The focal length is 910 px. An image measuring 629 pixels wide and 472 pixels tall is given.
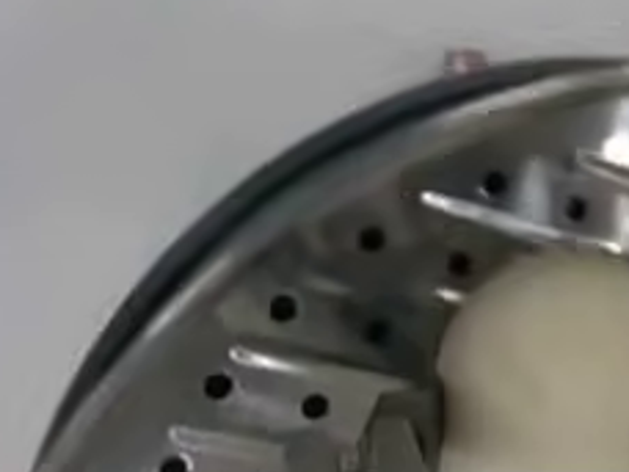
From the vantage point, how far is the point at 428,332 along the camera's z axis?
24.8cm

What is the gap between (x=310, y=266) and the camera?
242 millimetres

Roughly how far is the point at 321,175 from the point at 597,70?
0.07 m

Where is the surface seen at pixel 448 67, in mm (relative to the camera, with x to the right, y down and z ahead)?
(56, -71, 383)

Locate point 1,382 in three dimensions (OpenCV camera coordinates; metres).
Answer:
(-0.116, 0.055, 0.388)

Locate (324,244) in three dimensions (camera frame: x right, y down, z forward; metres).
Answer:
(0.003, 0.002, 0.241)

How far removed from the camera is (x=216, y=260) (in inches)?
8.49

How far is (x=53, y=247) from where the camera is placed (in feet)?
1.25

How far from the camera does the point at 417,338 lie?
248 millimetres

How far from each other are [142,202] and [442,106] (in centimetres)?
20.6

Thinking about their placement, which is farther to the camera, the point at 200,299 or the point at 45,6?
the point at 45,6

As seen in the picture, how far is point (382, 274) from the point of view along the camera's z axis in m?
0.24

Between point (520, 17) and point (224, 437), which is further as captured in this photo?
point (520, 17)

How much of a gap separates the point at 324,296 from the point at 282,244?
0.69 inches

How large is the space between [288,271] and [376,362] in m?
0.03

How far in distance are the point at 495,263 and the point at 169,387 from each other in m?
0.09

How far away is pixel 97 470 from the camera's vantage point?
9.60 inches

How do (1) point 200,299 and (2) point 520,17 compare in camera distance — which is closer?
(1) point 200,299

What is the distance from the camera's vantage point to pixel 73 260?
15.11 inches

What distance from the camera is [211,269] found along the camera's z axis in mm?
216

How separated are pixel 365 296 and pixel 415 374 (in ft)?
0.09
